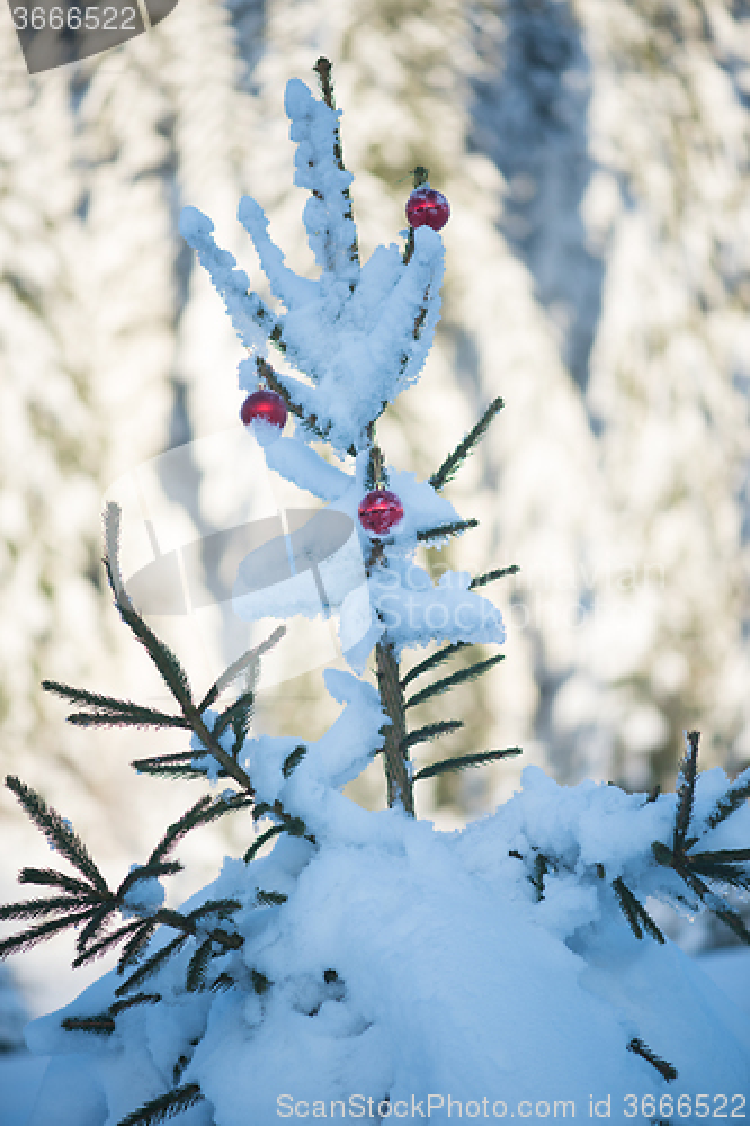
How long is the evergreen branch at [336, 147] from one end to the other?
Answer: Approximately 26.0 cm.
